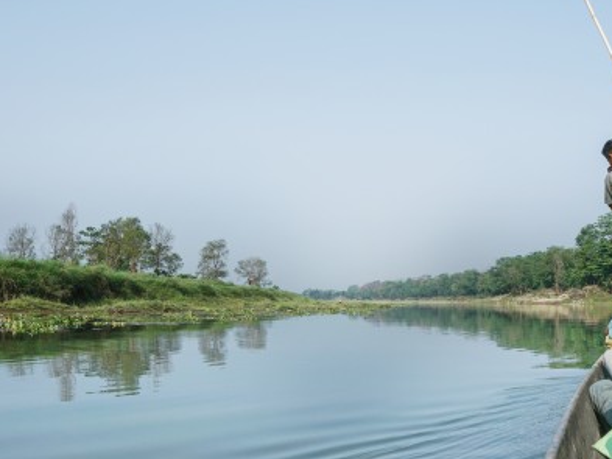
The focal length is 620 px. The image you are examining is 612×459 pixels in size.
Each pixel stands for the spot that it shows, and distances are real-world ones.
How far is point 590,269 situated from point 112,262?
5410 centimetres

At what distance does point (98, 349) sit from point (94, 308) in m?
19.2

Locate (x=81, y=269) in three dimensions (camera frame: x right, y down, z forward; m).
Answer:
(-14.75, 2.80, 40.63)

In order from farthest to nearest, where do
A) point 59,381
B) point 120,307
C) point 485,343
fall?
1. point 120,307
2. point 485,343
3. point 59,381

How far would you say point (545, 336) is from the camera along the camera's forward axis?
2147 cm

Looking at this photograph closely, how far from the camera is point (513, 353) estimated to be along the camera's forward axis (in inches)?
611

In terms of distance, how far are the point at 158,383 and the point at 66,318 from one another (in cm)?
1678

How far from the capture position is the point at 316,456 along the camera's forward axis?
5.76 m

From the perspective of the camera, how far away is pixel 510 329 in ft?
89.6

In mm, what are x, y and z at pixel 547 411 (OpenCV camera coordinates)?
(3135, 2391, 7924)

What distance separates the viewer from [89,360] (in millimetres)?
12523

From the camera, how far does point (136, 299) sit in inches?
1702

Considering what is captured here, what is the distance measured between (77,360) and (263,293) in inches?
2327

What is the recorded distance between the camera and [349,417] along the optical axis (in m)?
7.47

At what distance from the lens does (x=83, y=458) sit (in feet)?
17.9

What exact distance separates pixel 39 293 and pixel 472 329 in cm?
2341

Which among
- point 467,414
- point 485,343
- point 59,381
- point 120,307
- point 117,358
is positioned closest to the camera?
point 467,414

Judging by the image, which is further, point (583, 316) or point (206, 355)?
point (583, 316)

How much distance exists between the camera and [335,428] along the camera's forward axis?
689cm

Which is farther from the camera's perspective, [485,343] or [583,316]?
[583,316]

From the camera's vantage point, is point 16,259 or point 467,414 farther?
point 16,259

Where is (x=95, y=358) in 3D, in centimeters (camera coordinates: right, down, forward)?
(-443, 276, 1284)

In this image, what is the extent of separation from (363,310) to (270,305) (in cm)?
1408
